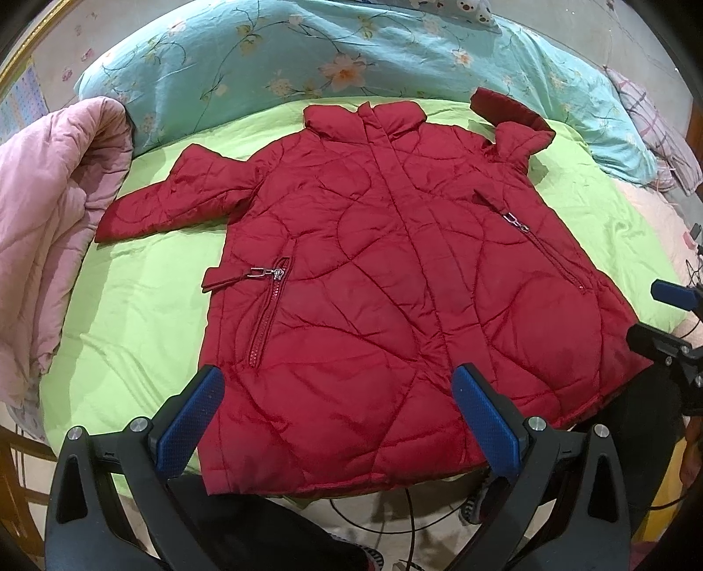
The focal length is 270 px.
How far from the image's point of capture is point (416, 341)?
251mm

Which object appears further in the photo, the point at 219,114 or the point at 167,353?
the point at 219,114

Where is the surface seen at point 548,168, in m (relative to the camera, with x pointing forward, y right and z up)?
(0.425, 0.471, 0.263)

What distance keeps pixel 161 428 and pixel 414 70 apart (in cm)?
73.5

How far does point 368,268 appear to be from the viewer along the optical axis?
294 mm

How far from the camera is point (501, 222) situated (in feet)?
1.011

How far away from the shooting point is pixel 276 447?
7.11 inches

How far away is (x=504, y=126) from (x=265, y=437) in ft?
1.974

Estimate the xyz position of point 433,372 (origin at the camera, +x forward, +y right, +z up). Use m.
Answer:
(0.228, 0.086, -0.078)

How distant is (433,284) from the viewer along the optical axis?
0.273 m

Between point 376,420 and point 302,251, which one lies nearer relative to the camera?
point 376,420

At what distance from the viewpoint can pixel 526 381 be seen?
195 mm

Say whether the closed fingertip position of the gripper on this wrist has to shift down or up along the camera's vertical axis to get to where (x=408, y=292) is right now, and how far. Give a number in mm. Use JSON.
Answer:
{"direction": "up", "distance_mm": 28}

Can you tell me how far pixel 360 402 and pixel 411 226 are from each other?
0.221 metres

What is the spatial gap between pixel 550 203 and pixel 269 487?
0.573 metres

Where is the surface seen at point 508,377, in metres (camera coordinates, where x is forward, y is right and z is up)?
(0.203, 0.156, -0.084)

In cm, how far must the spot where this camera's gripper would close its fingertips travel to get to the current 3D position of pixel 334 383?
9.7

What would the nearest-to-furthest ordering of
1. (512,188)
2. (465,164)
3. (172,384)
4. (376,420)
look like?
(376,420)
(172,384)
(512,188)
(465,164)

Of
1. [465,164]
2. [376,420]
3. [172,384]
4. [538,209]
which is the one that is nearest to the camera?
[376,420]

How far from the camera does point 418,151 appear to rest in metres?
0.441

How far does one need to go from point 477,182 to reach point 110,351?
23.34 inches

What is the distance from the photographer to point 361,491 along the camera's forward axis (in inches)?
7.55

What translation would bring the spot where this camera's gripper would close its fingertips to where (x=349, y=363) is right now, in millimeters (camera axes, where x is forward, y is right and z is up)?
(101, 10, -32)

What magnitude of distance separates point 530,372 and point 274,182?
15.96 inches

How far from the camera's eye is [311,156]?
1.432 ft

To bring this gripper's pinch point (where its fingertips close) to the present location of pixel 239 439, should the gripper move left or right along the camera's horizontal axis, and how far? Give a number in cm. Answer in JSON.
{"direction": "left", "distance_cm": 7.6}

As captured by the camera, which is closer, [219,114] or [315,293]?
[315,293]
